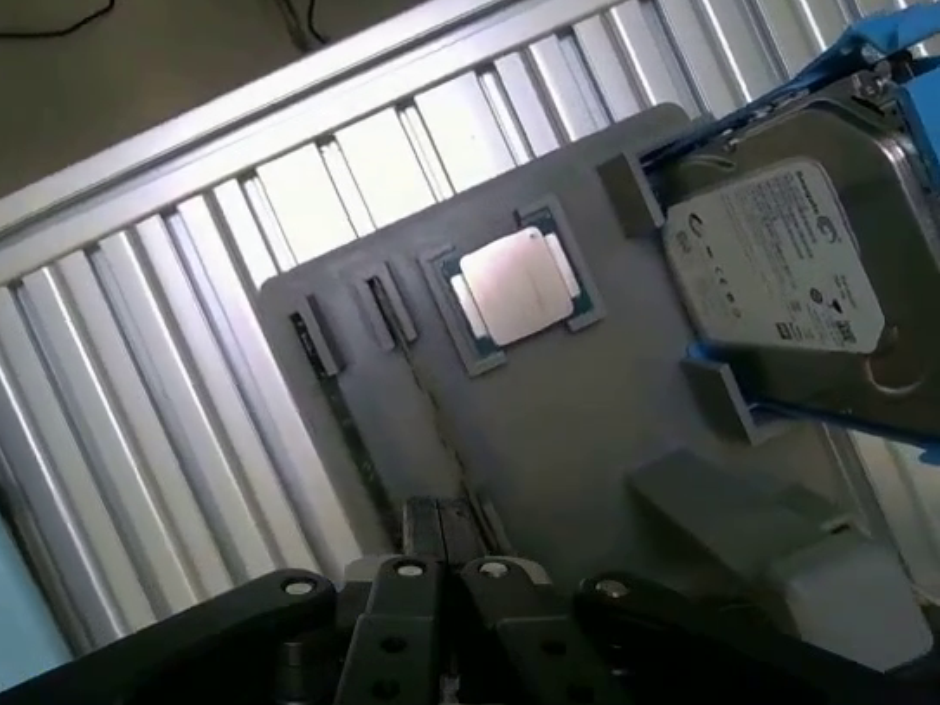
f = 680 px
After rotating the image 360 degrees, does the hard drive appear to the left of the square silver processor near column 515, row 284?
no
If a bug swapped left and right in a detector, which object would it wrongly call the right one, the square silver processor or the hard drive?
the square silver processor
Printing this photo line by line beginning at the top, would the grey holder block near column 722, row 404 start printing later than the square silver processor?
yes
